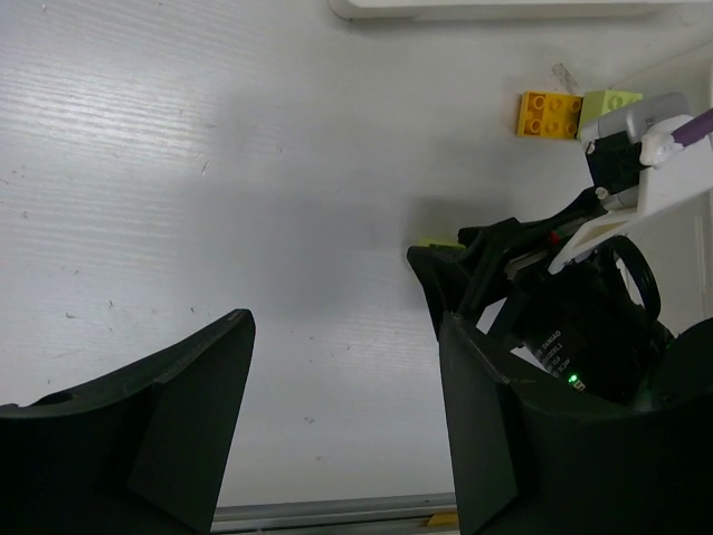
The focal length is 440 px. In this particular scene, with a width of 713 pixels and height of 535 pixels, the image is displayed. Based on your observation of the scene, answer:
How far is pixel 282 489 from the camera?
0.37m

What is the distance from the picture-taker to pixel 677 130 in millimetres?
172

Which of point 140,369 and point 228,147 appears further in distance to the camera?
point 228,147

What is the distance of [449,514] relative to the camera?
435mm

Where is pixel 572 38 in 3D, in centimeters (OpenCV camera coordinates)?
(16.3, -17.3, 33.0)

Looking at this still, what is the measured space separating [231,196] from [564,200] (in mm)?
269

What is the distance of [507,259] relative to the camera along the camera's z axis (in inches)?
8.39

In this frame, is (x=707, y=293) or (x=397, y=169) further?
(x=707, y=293)

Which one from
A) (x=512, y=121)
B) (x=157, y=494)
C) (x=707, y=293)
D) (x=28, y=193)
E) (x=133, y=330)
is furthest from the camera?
(x=707, y=293)

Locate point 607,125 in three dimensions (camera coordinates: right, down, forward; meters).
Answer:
(0.101, -0.057, 0.175)

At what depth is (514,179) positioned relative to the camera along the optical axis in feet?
1.14

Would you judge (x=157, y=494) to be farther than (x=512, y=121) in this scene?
No

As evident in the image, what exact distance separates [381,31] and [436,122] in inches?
2.80

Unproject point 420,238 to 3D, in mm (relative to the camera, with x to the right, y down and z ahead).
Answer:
(50, -22, 340)

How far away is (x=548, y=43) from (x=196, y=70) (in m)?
0.25

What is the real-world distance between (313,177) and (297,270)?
0.223ft

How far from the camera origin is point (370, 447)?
1.252ft

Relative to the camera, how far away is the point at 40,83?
0.25 meters

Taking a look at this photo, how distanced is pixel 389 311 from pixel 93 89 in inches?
9.69

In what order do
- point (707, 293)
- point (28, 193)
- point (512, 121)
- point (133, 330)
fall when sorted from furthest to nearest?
point (707, 293), point (512, 121), point (133, 330), point (28, 193)

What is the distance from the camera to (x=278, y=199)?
11.88 inches

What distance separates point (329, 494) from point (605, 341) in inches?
11.11

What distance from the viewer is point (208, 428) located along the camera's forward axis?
0.11m
